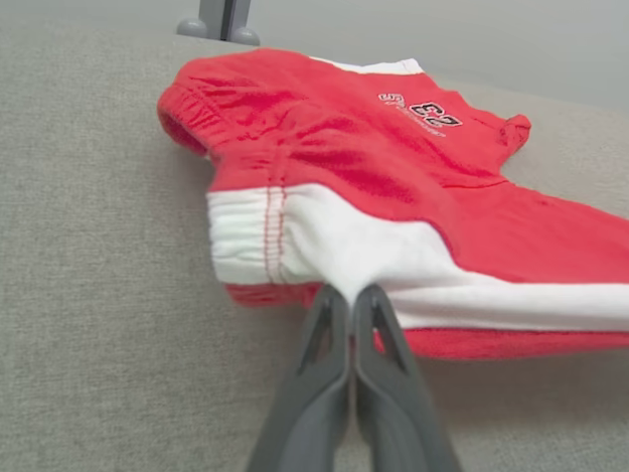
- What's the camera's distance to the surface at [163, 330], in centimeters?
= 20.2
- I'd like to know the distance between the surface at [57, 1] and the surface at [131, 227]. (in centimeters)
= 53.7
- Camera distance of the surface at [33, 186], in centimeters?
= 23.6
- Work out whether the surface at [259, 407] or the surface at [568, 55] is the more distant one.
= surface at [568, 55]
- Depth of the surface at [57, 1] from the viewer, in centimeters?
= 62.9
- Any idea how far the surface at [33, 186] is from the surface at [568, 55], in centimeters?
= 85.2
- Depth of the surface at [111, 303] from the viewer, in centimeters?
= 20.4
